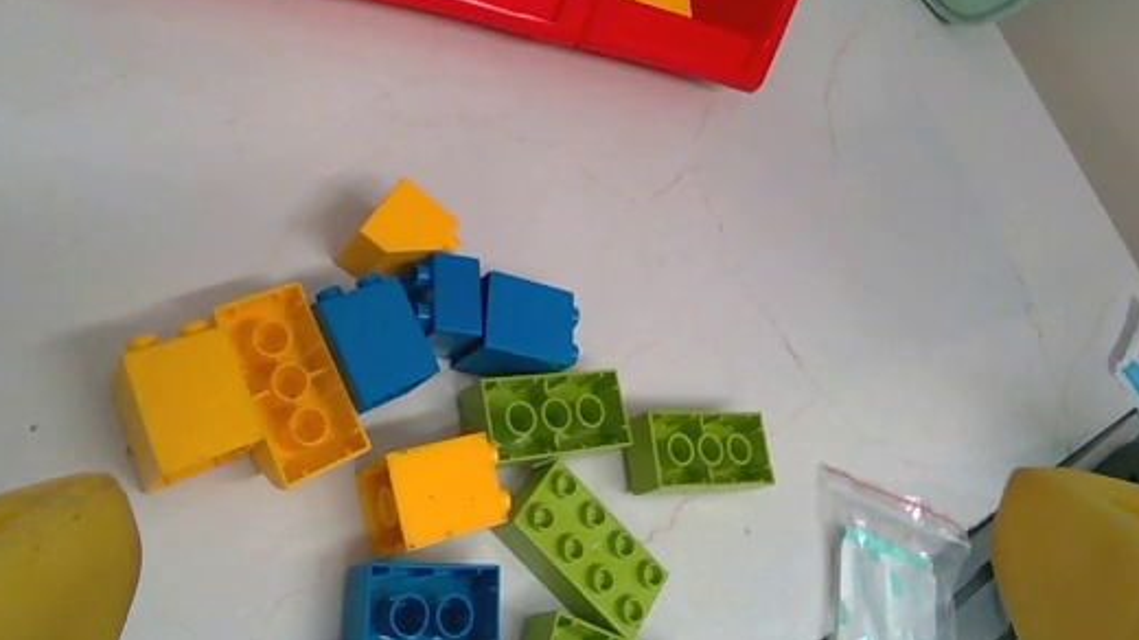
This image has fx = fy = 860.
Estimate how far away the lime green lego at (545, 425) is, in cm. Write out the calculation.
Real size ≈ 3.1 cm
Endpoints: (542, 376), (547, 457)
Apparent size = sqrt((547 - 542)^2 + (457 - 376)^2) = 81 px
Distance = focal length * real size / apparent size = 860 * 3.1 / 81 = 32.9 cm
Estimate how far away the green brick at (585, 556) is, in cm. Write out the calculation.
Real size ≈ 6.5 cm
Endpoints: (519, 490), (645, 615)
Apparent size = sqrt((645 - 519)^2 + (615 - 490)^2) = 177 px
Distance = focal length * real size / apparent size = 860 * 6.5 / 177 = 31.6 cm
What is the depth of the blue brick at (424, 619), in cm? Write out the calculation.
Real size ≈ 5.1 cm
Endpoints: (344, 619), (498, 619)
Apparent size = 498 - 344 = 154 px
Distance = focal length * real size / apparent size = 860 * 5.1 / 154 = 28.5 cm
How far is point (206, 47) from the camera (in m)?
0.348
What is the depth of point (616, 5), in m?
0.419
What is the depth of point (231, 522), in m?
0.278
